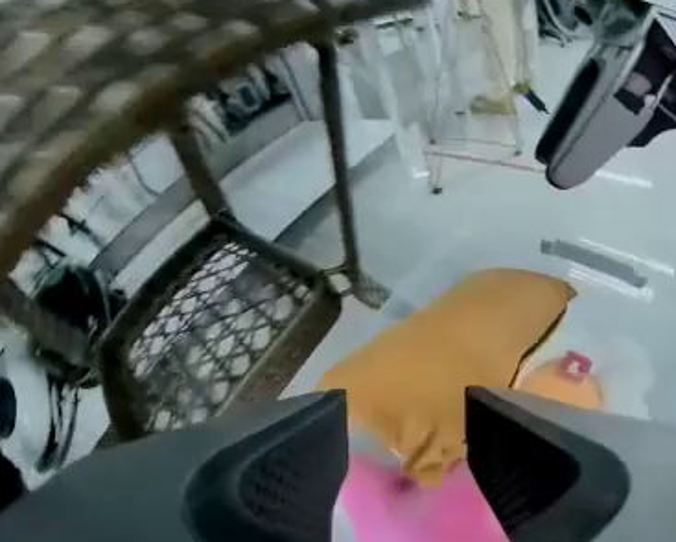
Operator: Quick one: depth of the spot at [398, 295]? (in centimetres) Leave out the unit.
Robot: 72.5
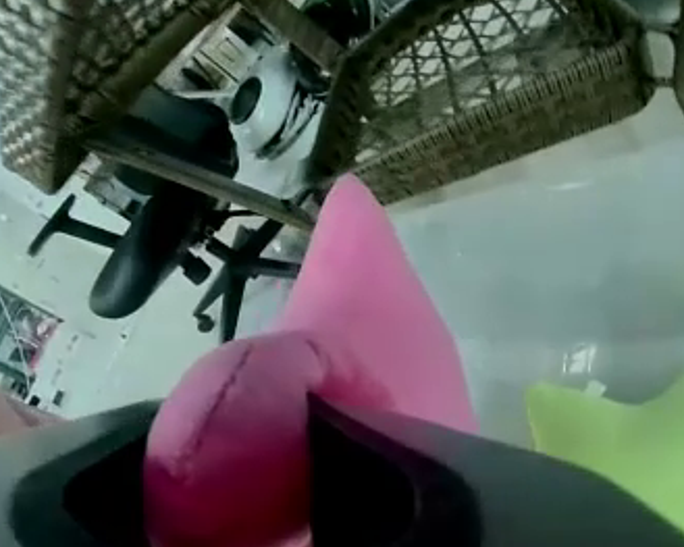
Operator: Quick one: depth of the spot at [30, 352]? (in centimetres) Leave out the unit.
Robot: 235.5
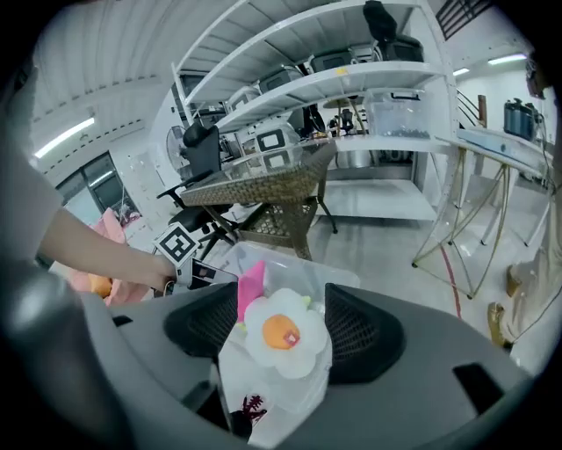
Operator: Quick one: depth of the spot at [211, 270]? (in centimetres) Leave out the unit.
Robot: 26.0
